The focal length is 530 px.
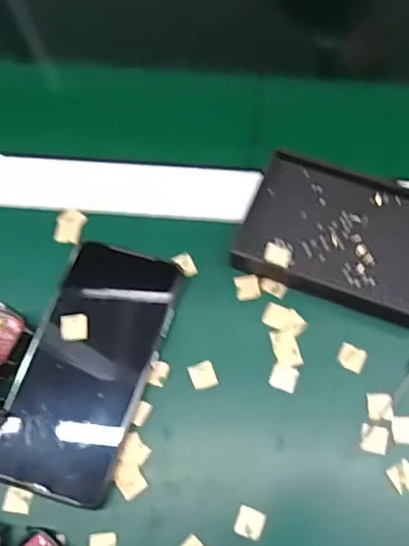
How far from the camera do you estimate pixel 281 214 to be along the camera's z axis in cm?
37.2

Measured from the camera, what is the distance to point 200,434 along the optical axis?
0.330 meters

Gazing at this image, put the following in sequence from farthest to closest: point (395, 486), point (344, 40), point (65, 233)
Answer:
point (344, 40) → point (65, 233) → point (395, 486)

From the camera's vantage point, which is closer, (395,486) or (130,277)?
(395,486)

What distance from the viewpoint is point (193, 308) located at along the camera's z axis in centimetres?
36.2

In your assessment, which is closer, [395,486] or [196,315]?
[395,486]

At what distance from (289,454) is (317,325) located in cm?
8.7

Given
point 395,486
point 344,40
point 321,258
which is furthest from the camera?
point 344,40

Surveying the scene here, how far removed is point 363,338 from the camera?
34.5cm

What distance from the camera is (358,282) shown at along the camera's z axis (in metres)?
0.347

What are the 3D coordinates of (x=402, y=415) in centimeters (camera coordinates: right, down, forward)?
(12.5, 9.0, 32.0)

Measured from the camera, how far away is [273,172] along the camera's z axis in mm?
381

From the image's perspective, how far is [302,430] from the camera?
0.325 meters

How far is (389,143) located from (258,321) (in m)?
0.512

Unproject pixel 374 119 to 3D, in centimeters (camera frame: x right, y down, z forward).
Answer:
(24.6, -22.2, 77.1)

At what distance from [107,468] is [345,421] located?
0.489ft

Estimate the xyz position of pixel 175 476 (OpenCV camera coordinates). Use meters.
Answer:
(-0.018, 0.126, 0.323)

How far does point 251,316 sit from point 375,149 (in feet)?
1.700

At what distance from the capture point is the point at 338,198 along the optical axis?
374 millimetres

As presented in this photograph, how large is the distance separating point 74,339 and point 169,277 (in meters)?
0.075

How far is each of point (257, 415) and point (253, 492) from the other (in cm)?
4.7

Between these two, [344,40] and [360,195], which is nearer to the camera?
[360,195]

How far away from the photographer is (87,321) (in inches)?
13.93
